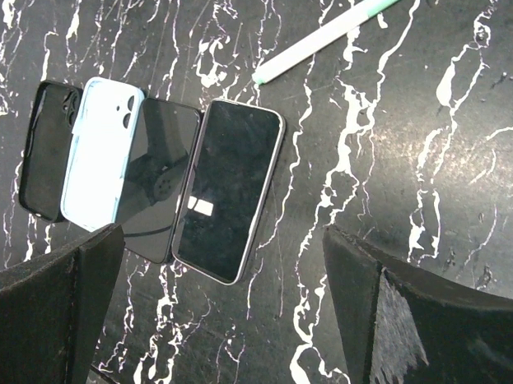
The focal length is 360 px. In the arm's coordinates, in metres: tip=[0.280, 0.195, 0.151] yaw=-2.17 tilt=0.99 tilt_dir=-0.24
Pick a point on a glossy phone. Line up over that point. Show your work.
Glossy phone: at (235, 153)
Going straight down, the gripper lands at: (312, 217)
Gap right in the picture ≈ -0.059 m
Gap up in the picture ≈ 0.051 m
Picture right, in the arm's axes = (cos(yaw), sin(yaw)) = (cos(-2.17), sin(-2.17)) = (-0.564, -0.826)
Picture up, in the arm's axes = (-sin(yaw), cos(yaw)) = (0.826, -0.564)
Move = gap right × picture right + gap up × picture up = -0.059 × (-0.564, -0.826) + 0.051 × (0.826, -0.564) = (0.075, 0.020) m
Target = tip + move = (0.280, 0.195) + (0.075, 0.020) = (0.355, 0.215) m
Distance to move = √(0.075² + 0.020²) = 0.078 m
Already lined up (within 0.02 m)? 0.078 ≥ 0.02, so no
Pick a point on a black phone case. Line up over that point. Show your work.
Black phone case: at (58, 96)
Going straight down, the gripper lands at: (312, 217)
Gap right in the picture ≈ -0.280 m
Gap up in the picture ≈ 0.130 m
Picture right, in the arm's axes = (cos(yaw), sin(yaw)) = (cos(-2.17), sin(-2.17)) = (-0.564, -0.826)
Picture up, in the arm's axes = (-sin(yaw), cos(yaw)) = (0.826, -0.564)
Move = gap right × picture right + gap up × picture up = -0.280 × (-0.564, -0.826) + 0.130 × (0.826, -0.564) = (0.265, 0.158) m
Target = tip + move = (0.280, 0.195) + (0.265, 0.158) = (0.545, 0.353) m
Distance to move = √(0.265² + 0.158²) = 0.309 m
Already lined up (within 0.02 m)? 0.309 ≥ 0.02, so no
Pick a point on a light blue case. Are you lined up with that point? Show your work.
Light blue case: at (112, 99)
Going straight down, the gripper lands at: (312, 217)
Gap right in the picture ≈ -0.198 m
Gap up in the picture ≈ 0.115 m
Picture right, in the arm's axes = (cos(yaw), sin(yaw)) = (cos(-2.17), sin(-2.17)) = (-0.564, -0.826)
Picture up, in the arm's axes = (-sin(yaw), cos(yaw)) = (0.826, -0.564)
Move = gap right × picture right + gap up × picture up = -0.198 × (-0.564, -0.826) + 0.115 × (0.826, -0.564) = (0.207, 0.099) m
Target = tip + move = (0.280, 0.195) + (0.207, 0.099) = (0.487, 0.294) m
Distance to move = √(0.207² + 0.099²) = 0.229 m
Lined up (within 0.02 m)? 0.229 ≥ 0.02, so no
